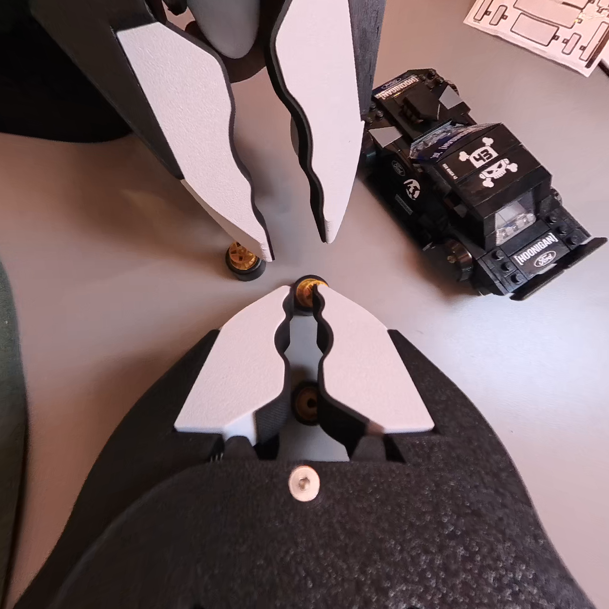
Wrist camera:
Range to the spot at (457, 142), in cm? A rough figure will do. Around 14cm.
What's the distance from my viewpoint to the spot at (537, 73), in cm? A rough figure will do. The spot at (537, 73) sits about 20cm away.
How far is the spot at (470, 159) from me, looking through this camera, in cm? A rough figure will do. It's roughly 14cm from the lens.
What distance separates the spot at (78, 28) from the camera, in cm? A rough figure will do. Maybe 7cm.
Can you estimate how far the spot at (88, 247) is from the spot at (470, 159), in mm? 246mm
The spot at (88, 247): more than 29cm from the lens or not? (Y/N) N
